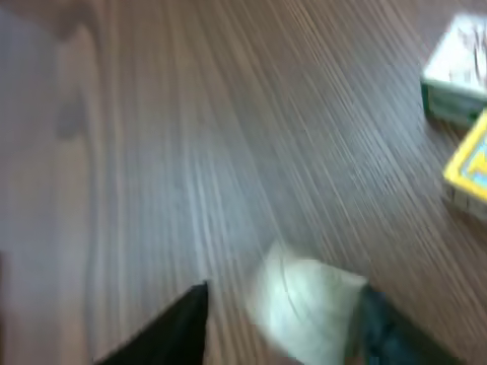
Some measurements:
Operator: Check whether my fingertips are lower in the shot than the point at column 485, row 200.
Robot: yes
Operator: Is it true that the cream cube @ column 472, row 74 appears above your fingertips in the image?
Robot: yes
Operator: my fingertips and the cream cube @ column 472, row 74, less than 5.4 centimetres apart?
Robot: no
